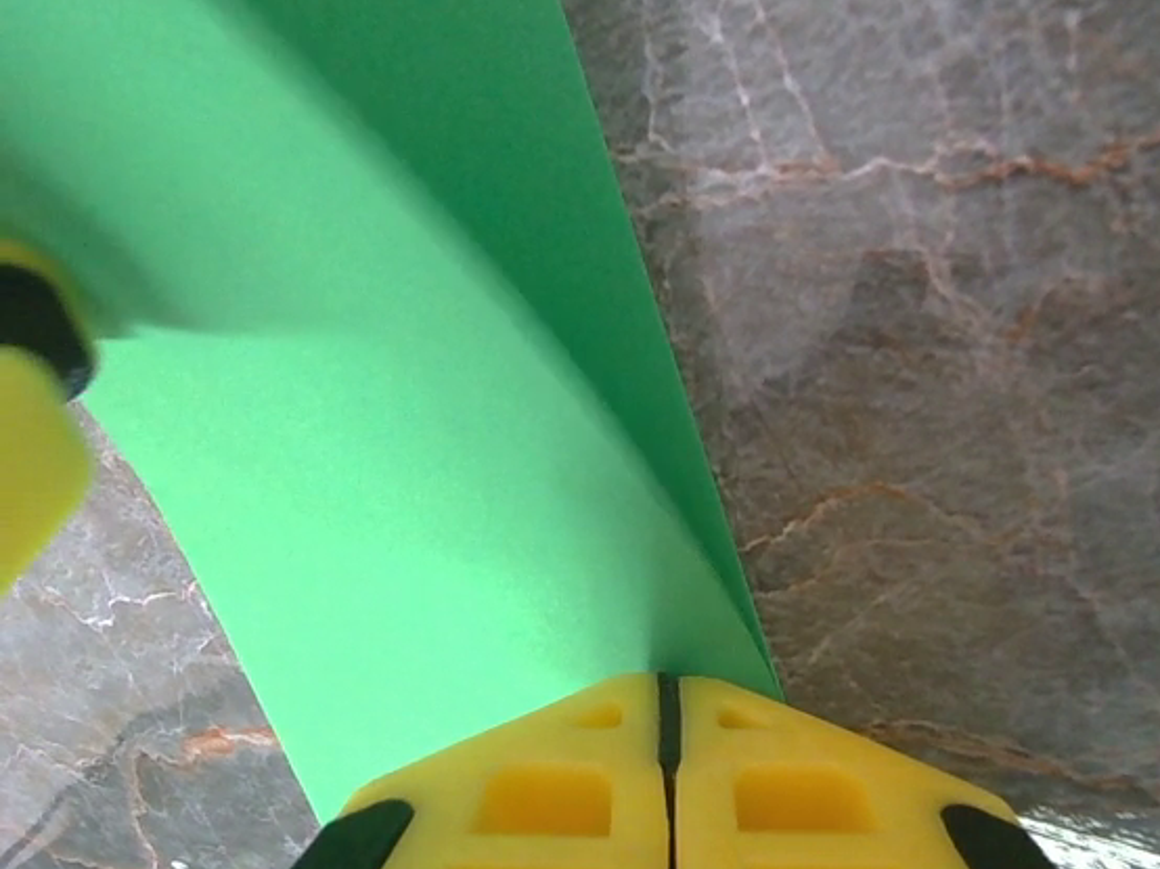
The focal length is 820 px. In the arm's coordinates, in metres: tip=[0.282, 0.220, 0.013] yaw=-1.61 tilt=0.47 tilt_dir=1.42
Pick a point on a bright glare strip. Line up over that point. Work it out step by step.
Bright glare strip: pixel (1096, 855)
Spot straight below the gripper: (681, 711)
Gap right in the picture ~ 0.043 m
Gap up in the picture ~ 0.001 m
Picture right, in the arm's axes = (cos(yaw), sin(yaw)) = (cos(-1.61), sin(-1.61)) = (-0.039, -0.999)
Picture up, in the arm's axes = (-sin(yaw), cos(yaw)) = (0.999, -0.039)
Move = gap right * picture right + gap up * picture up = 0.043 * (-0.039, -0.999) + 0.001 * (0.999, -0.039) = (-0.001, -0.043) m
Target = tip + move = (0.282, 0.220) + (-0.001, -0.043) = (0.281, 0.177) m
Distance to move = sqrt((-0.001)**2 + (-0.043)**2) = 0.043 m
Lined up before the move (within 0.02 m)? 0.043 >= 0.02, so no
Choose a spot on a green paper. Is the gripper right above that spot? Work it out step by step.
Green paper: pixel (392, 398)
Spot straight below the gripper: (681, 711)
Gap right in the picture ~ -0.035 m
Gap up in the picture ~ 0.034 m
Picture right, in the arm's axes = (cos(yaw), sin(yaw)) = (cos(-1.61), sin(-1.61)) = (-0.039, -0.999)
Picture up, in the arm's axes = (-sin(yaw), cos(yaw)) = (0.999, -0.039)
Move = gap right * picture right + gap up * picture up = -0.035 * (-0.039, -0.999) + 0.034 * (0.999, -0.039) = (0.035, 0.034) m
Target = tip + move = (0.282, 0.220) + (0.035, 0.034) = (0.317, 0.254) m
Distance to move = sqrt(0.035**2 + 0.034**2) = 0.049 m
Lined up (within 0.02 m)? 0.049 >= 0.02, so no
